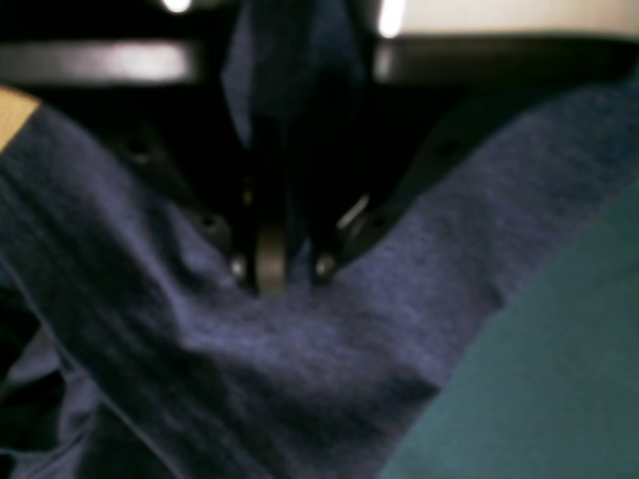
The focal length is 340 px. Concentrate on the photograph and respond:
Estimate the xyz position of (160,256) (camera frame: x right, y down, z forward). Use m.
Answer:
(-0.065, 0.007, 0.135)

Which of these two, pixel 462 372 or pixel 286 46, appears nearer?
pixel 286 46

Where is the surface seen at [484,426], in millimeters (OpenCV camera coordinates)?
(74, 85, 170)

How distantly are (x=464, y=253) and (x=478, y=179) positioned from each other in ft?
0.094

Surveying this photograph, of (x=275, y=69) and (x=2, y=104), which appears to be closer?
(x=275, y=69)

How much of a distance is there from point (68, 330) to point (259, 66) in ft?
0.411

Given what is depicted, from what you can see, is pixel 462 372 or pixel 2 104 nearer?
pixel 462 372

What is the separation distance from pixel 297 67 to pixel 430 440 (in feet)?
0.579

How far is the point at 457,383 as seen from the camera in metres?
0.168

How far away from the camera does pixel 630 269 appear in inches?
5.97

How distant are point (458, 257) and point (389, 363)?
53 millimetres

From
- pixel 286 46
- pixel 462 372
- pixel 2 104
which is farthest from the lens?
pixel 2 104

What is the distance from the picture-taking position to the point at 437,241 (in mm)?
139

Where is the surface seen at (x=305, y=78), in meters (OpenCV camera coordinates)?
(-0.006, -0.061, 0.130)

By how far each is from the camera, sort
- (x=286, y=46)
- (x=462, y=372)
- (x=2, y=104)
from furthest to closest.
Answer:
(x=2, y=104) → (x=462, y=372) → (x=286, y=46)

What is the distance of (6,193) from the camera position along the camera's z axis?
0.133 metres

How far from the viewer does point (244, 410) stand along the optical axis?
150mm

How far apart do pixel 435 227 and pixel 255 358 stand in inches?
3.66

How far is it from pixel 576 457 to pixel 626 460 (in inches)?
0.91

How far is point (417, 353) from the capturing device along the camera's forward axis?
151mm

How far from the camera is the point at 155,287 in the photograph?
13.8 centimetres

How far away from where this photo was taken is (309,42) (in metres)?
0.128

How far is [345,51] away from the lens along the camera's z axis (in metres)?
0.126
